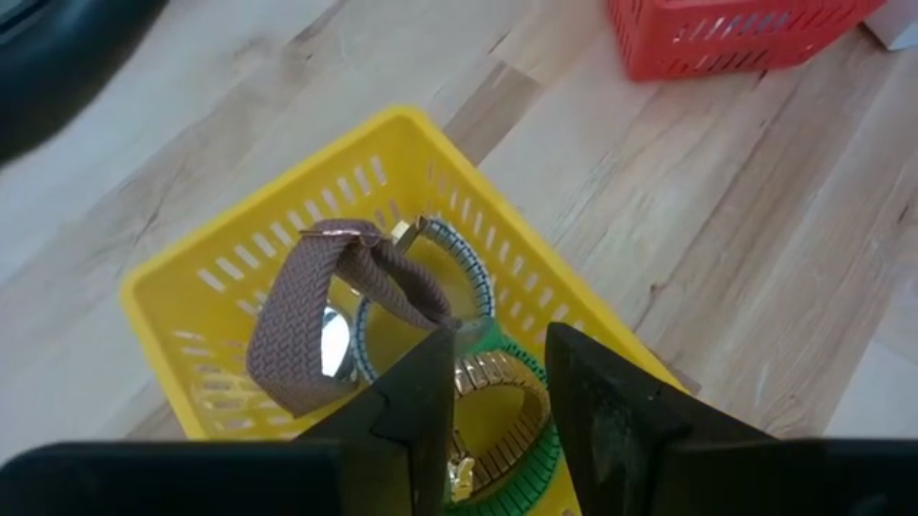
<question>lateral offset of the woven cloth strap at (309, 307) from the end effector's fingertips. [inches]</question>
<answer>Roughly 2.0 in left.</answer>
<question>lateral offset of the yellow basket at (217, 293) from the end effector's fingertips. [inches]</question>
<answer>Roughly 3.8 in left.</answer>
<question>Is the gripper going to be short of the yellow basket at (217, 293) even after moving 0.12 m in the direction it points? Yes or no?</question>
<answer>No</answer>
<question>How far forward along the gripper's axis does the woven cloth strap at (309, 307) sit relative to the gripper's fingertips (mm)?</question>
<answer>Looks like 15 mm.</answer>
